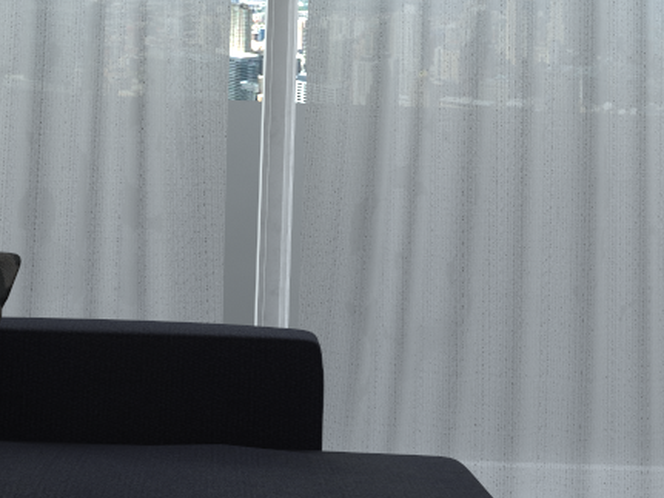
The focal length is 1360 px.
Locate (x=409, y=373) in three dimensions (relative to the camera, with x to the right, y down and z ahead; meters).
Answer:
(0.18, 0.28, 3.27)

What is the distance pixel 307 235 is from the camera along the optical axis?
3.21 m

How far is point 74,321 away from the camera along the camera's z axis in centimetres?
265

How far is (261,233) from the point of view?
3.34m

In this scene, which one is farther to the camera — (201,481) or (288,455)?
(288,455)

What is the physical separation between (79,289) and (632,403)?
1.32m

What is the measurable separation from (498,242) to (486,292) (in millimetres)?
119

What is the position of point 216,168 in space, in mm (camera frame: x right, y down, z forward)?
(-274, -189, 3235)

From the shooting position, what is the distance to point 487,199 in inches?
129

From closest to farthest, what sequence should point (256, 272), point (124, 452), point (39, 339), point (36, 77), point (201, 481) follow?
point (201, 481), point (124, 452), point (39, 339), point (36, 77), point (256, 272)

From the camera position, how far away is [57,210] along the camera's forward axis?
3.22 meters

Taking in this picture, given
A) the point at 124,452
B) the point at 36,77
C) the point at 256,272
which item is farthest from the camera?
the point at 256,272

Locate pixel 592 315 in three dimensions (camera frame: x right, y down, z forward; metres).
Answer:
(0.60, 0.15, 3.26)

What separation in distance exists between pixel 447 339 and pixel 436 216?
29 centimetres

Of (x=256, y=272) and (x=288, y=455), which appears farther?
(x=256, y=272)

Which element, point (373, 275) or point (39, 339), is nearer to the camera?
point (39, 339)

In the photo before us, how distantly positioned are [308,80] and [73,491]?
1382mm

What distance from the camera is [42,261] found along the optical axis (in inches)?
126

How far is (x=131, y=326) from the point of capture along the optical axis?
2.64 metres

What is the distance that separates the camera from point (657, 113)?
3.30m

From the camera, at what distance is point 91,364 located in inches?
102

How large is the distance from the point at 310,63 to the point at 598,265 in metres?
0.82

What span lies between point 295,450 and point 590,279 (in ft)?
3.23
